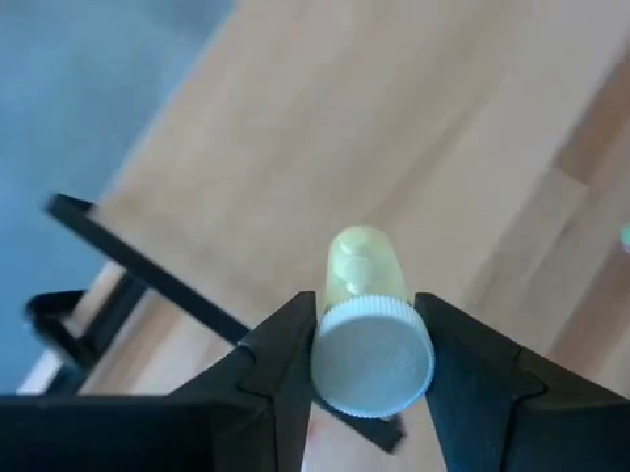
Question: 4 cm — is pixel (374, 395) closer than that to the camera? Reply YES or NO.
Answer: NO

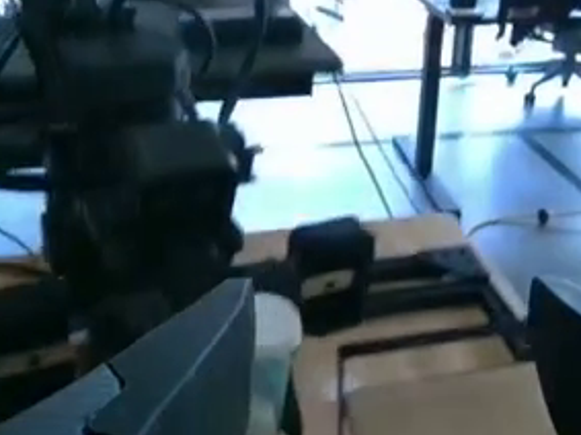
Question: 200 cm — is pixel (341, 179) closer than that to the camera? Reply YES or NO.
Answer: NO

